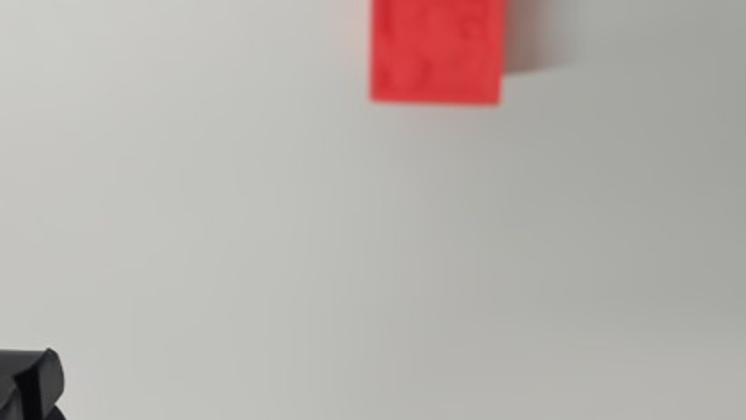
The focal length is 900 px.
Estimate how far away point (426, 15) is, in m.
0.357
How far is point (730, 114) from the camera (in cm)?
41.7
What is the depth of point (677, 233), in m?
0.434
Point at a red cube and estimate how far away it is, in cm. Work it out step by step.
Location: (438, 7)
Endpoints: (373, 28), (502, 32)
Size in pixels = sqrt((502 - 373)^2 + (32 - 28)^2) = 129 px
Real size ≈ 5.2 cm
Distance from the camera = focal length * real size / size in pixels = 900 * 5.2 / 129 = 36.3 cm
